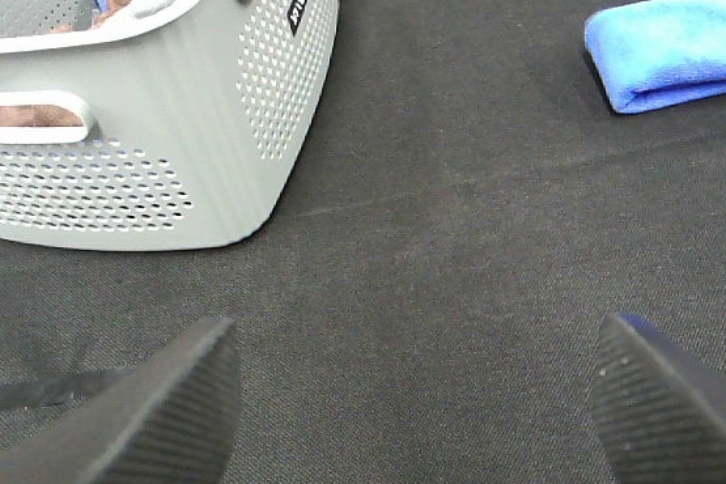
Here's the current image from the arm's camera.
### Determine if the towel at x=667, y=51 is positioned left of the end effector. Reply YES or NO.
NO

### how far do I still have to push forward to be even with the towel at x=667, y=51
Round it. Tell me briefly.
Looking down the gripper's axis, the fingertips are behind the towel at x=667, y=51 by 15 inches.

